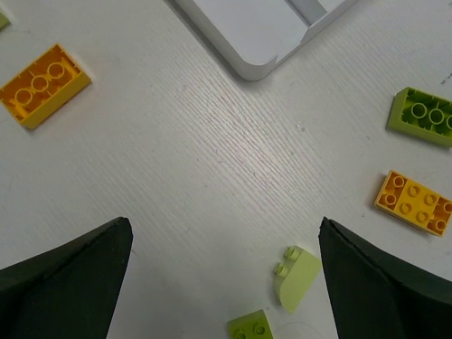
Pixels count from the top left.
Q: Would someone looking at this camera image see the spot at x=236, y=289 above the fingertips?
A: no
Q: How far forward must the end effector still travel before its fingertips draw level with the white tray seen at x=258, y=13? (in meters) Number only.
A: 0.232
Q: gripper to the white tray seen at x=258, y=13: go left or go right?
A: right
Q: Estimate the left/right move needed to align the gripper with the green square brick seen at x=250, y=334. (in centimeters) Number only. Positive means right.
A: 1.5
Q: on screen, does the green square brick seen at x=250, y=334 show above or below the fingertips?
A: below
